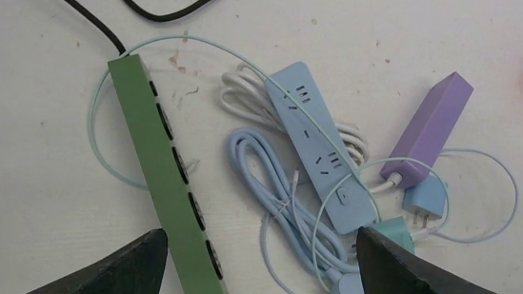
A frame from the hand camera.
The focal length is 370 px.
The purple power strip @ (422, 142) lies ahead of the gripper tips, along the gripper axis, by 20.8 cm.
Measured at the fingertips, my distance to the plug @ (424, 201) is 30.7 cm.
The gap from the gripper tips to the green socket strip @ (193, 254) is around 16.8 cm.
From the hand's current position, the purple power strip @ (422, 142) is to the right.
